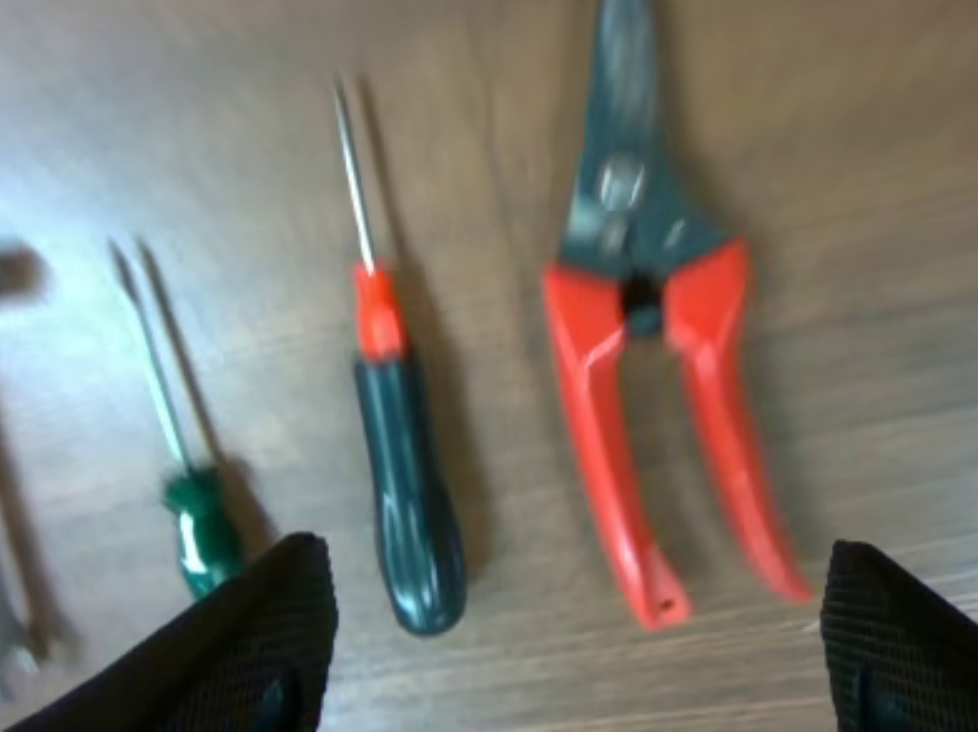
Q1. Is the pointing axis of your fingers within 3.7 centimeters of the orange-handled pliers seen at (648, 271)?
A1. yes

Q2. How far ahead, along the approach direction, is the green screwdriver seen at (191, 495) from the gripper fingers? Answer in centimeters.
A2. Approx. 10.3 centimeters.

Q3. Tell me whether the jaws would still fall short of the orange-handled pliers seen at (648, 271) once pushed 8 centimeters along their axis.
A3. yes

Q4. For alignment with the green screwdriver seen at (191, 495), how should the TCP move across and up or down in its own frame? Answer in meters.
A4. You'd move 0.105 meters to the left and 0.074 meters down.

